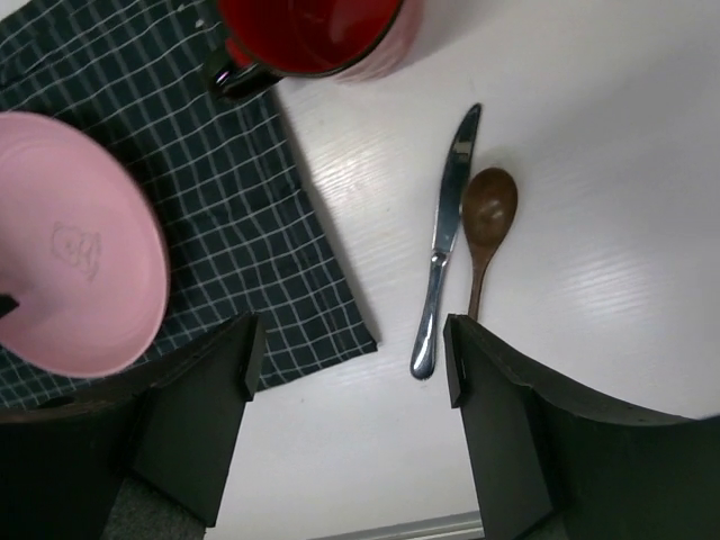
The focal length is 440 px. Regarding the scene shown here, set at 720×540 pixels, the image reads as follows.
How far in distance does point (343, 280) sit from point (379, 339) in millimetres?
53

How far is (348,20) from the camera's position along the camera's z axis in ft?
0.828

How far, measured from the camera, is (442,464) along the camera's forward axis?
342 millimetres

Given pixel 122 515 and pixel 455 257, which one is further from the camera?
pixel 455 257

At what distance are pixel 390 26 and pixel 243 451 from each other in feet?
1.144

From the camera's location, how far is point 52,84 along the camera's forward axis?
0.299m

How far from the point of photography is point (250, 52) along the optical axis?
192 mm

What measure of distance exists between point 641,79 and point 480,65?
8.6 centimetres

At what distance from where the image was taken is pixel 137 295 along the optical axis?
33.9 cm

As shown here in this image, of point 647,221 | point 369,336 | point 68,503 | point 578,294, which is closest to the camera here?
point 68,503

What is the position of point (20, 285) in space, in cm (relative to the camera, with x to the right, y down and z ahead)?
(-28.8, 1.5, 36.0)

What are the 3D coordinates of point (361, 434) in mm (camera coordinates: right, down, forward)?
(-7, 133, 349)

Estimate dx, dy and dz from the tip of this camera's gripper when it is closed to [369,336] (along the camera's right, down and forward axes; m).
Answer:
(0.005, 0.030, 0.159)

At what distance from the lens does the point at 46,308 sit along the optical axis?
362mm

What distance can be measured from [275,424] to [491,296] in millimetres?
206

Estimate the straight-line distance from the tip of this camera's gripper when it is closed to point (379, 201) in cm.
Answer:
15.1

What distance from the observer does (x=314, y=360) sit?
323 millimetres

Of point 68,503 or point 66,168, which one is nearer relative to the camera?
point 68,503

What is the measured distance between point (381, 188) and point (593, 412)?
0.228 metres

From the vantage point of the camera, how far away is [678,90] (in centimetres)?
23.4

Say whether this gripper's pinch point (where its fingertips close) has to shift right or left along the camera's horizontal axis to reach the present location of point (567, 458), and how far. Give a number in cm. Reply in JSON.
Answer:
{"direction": "right", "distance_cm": 3.3}

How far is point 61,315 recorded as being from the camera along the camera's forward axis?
1.187ft

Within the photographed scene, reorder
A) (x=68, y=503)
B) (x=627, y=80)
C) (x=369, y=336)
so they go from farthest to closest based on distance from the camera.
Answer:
(x=369, y=336)
(x=627, y=80)
(x=68, y=503)

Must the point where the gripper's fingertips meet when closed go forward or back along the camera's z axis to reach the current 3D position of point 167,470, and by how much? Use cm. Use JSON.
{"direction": "back", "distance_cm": 6.3}

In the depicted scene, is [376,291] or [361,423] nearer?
[376,291]

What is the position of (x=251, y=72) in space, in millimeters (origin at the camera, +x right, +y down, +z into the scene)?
(-56, -92, 209)

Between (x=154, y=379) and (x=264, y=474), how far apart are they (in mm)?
339
